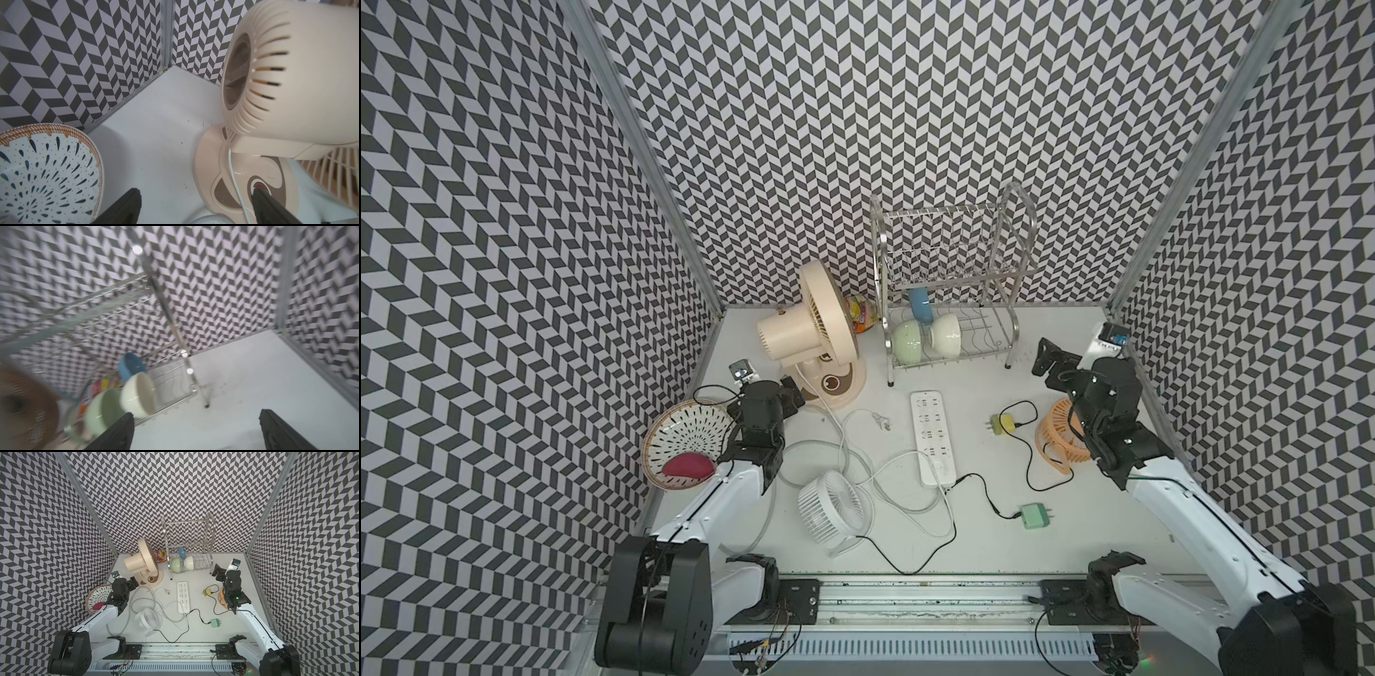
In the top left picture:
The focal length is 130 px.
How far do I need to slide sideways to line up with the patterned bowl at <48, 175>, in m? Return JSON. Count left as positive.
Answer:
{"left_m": 0.216}
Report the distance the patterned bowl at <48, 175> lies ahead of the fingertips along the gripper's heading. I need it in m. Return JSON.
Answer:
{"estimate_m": 0.076}
